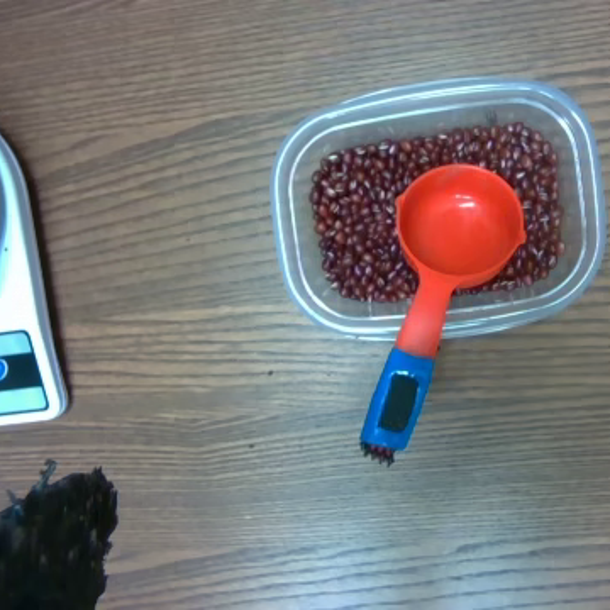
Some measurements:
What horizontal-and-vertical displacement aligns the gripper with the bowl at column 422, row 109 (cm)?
right 1.6 cm and up 4.6 cm
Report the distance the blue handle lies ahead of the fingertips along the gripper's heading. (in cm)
14.2 cm
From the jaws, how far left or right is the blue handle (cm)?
right 0.4 cm
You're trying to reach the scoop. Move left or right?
right
